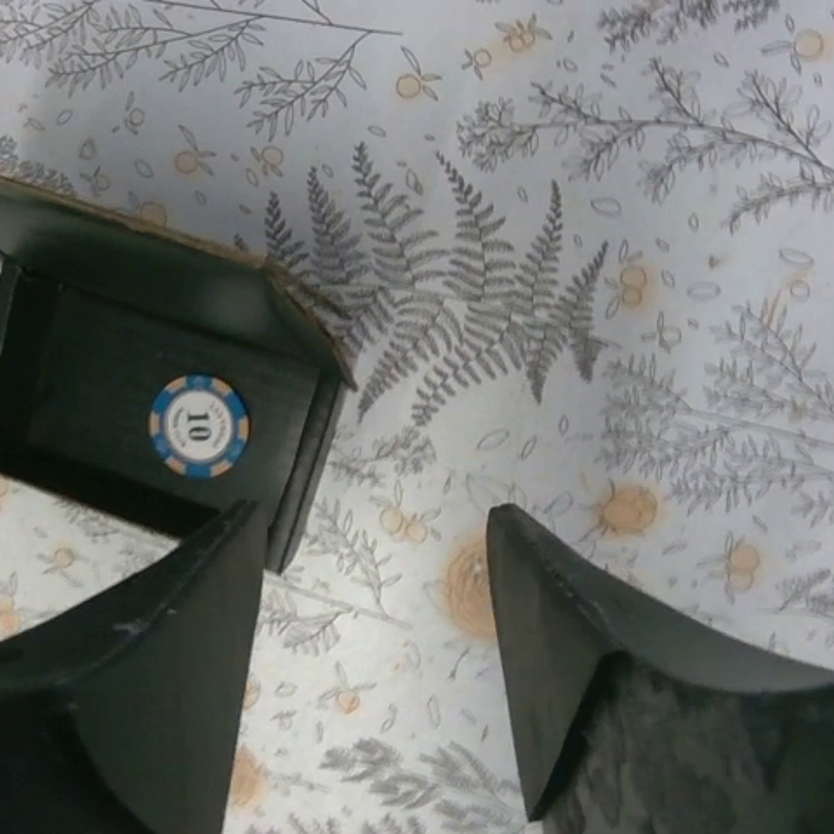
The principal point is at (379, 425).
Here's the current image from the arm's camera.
<question>Where is the blue poker chip located with respect to the camera? Answer as x, y, z in inches, with axes x right, y forward, z up.</question>
<answer>-2.7, 11.4, 0.1</answer>
